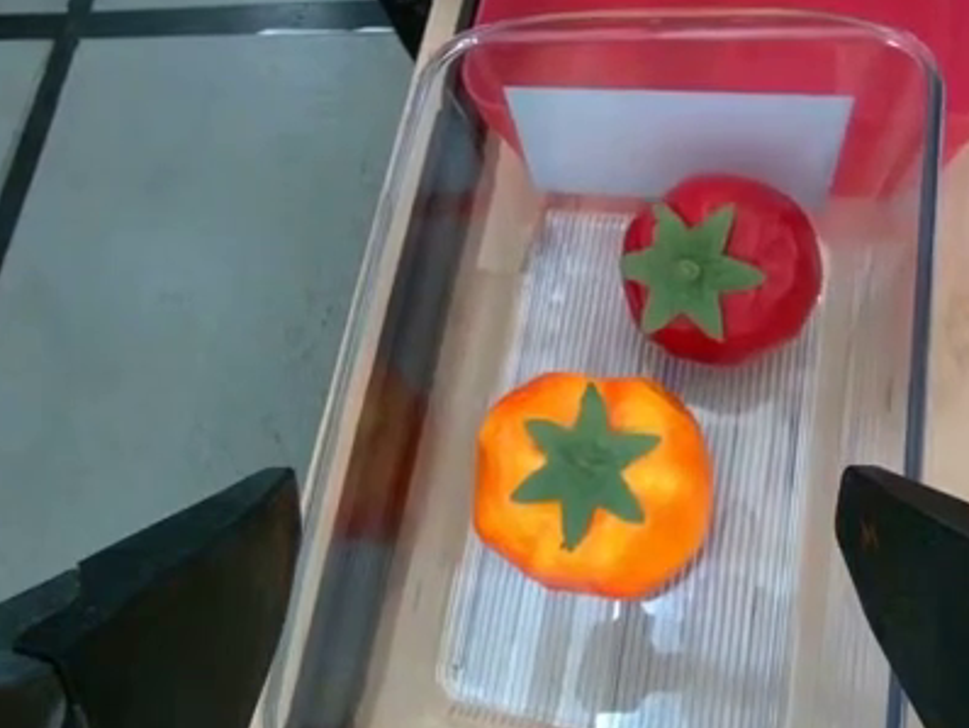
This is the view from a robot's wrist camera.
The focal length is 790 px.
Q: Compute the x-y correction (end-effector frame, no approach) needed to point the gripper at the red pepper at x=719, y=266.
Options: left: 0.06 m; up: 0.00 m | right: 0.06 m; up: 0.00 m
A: right: 0.06 m; up: 0.00 m
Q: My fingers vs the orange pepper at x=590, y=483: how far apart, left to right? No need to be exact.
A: right: 0.02 m
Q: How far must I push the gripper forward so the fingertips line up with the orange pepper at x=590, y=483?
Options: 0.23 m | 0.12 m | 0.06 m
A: 0.12 m
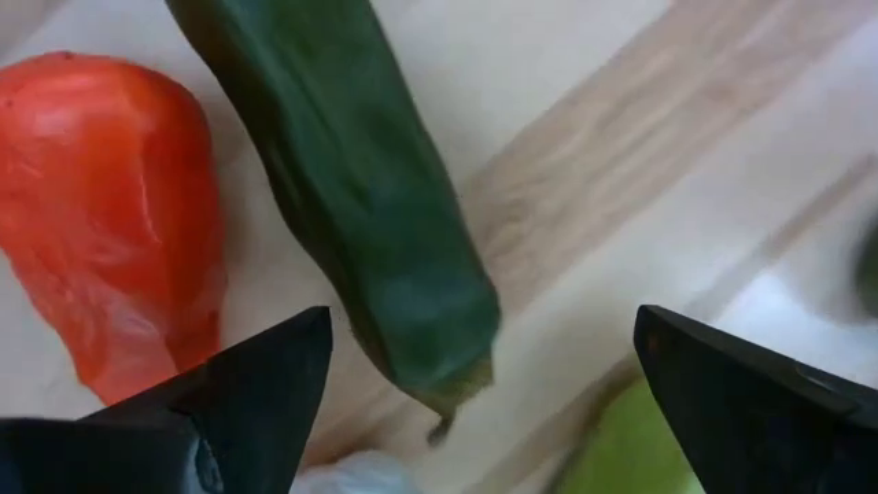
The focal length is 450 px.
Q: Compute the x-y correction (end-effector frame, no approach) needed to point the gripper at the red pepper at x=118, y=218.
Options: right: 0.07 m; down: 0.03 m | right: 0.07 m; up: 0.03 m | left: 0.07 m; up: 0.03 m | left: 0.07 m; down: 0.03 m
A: left: 0.07 m; up: 0.03 m
